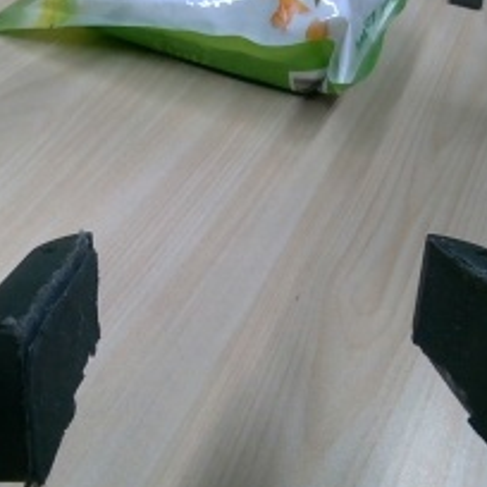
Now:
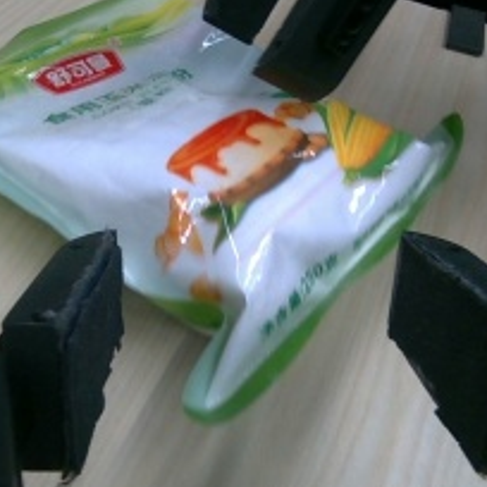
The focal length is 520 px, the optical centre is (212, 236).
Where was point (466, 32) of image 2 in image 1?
out of view
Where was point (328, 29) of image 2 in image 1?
out of view
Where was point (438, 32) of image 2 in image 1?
out of view
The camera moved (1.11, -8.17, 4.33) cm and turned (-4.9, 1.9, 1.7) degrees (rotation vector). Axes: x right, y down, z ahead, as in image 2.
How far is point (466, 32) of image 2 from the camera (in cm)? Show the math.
Same point in image 1: out of view, so can't triangulate
Depth by eye ≈ 29.1 cm
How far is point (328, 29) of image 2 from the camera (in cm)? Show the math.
Same point in image 1: out of view, so can't triangulate
Depth by eye ≈ 13.8 cm
